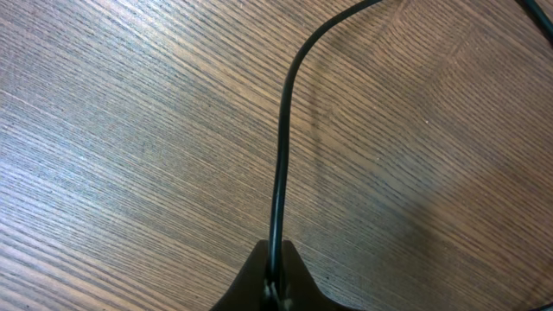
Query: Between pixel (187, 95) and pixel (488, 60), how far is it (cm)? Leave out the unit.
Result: 15.9
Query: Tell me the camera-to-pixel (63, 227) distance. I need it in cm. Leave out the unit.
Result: 15.4
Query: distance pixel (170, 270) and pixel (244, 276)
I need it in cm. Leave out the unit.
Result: 11.7
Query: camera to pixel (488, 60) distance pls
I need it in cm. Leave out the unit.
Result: 14.7
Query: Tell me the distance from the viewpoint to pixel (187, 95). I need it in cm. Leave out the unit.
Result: 14.2
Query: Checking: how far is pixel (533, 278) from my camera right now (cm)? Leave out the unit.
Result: 18.0
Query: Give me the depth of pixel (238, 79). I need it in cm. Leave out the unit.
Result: 14.2
